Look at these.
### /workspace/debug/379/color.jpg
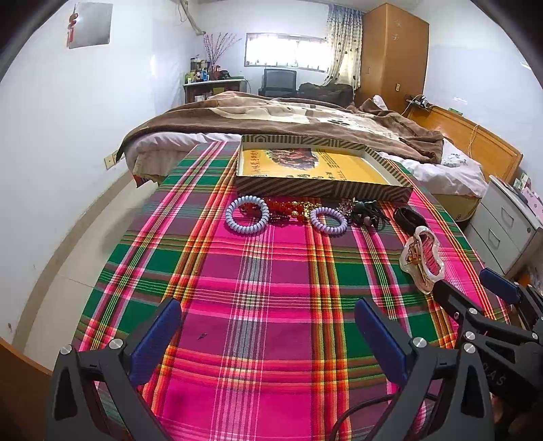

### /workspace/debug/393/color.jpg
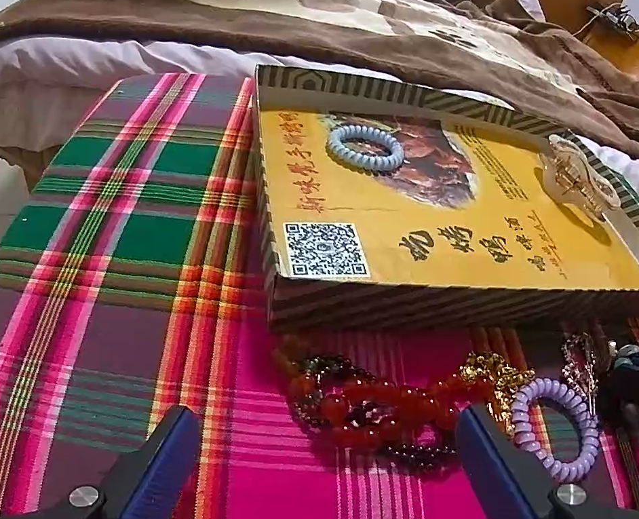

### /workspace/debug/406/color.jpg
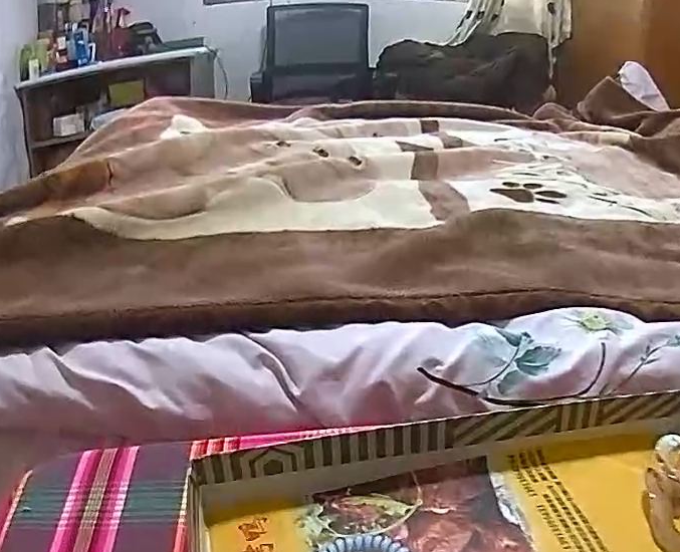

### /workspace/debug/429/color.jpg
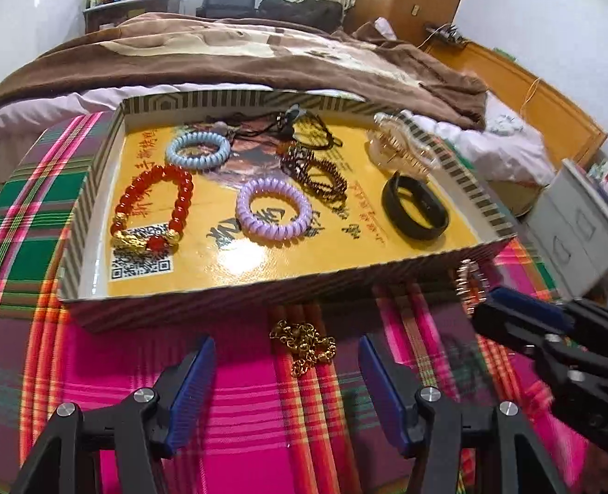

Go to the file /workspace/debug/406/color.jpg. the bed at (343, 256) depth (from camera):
0.767 metres
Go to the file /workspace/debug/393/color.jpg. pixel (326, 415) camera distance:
0.142 metres
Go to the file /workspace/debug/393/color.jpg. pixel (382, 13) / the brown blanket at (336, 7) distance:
0.203 metres
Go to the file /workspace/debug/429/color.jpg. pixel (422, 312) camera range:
0.172 metres
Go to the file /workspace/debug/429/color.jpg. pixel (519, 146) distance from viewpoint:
0.798 metres
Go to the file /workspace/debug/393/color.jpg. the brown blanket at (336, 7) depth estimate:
0.876 metres
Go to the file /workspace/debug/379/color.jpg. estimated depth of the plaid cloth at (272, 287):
0.198 metres
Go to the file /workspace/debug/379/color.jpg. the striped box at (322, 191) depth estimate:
0.313 metres
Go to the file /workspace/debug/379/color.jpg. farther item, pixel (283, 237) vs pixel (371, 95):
Pixel (371, 95)
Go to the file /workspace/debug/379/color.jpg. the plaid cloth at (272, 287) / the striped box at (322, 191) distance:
0.185 metres
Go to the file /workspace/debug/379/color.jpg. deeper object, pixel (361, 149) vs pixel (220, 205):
Pixel (361, 149)
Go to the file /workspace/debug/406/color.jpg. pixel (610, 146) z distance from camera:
1.587 metres
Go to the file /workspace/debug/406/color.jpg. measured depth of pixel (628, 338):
0.586 metres
